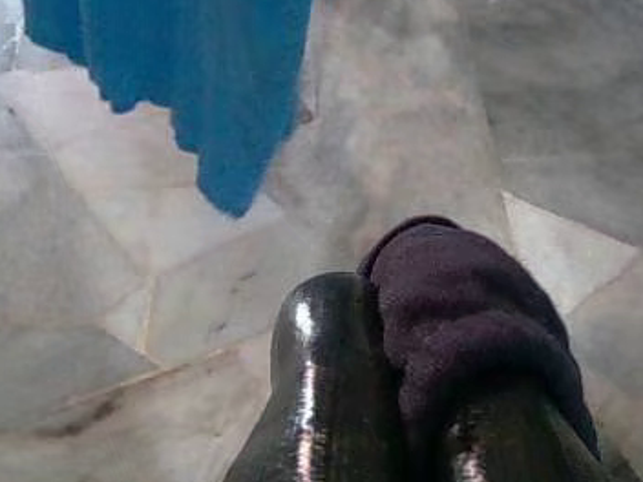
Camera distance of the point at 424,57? About 98.9 centimeters
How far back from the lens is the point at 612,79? About 96.8 centimeters
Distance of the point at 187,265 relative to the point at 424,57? About 42.5 centimeters
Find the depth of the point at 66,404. About 75.2 centimeters
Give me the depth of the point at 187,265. About 83.1 centimeters
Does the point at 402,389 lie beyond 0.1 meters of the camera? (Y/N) N
